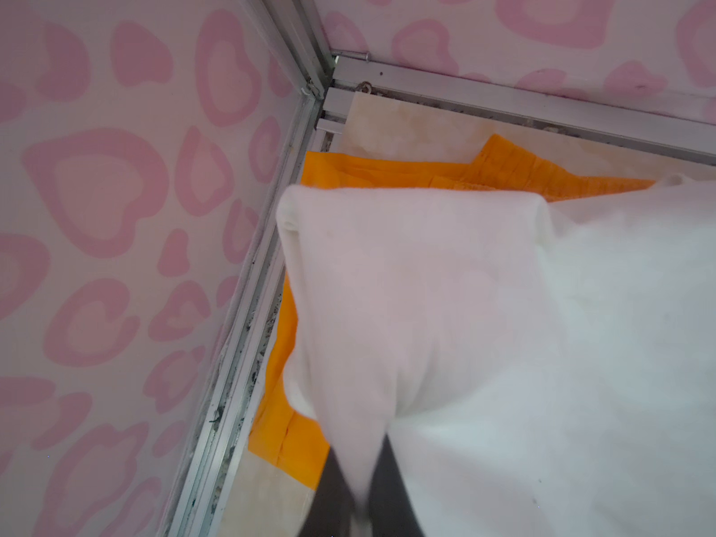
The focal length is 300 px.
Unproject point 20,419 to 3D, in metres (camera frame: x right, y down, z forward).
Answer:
(-0.195, 0.082, 0.176)

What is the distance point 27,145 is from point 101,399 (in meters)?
0.165

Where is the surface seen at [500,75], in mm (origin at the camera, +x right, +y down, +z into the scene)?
(117, -148, 244)

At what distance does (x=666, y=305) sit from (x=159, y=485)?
1.380 ft

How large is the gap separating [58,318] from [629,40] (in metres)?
0.381

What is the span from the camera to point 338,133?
0.287 metres

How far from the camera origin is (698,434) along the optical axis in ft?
0.377

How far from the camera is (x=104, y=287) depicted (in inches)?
7.75

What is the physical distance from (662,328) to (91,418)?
333 millimetres

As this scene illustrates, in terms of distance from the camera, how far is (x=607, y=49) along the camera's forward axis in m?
0.195

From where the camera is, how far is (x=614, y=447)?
0.125m

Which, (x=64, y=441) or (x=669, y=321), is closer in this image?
(x=669, y=321)

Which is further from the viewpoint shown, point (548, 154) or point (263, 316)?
point (263, 316)

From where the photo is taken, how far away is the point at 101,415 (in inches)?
8.81

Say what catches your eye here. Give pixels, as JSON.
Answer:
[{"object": "white T-shirt", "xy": [544, 326]}]

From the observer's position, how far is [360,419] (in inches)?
3.45

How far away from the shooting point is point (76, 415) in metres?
0.206

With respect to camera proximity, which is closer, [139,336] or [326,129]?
[139,336]
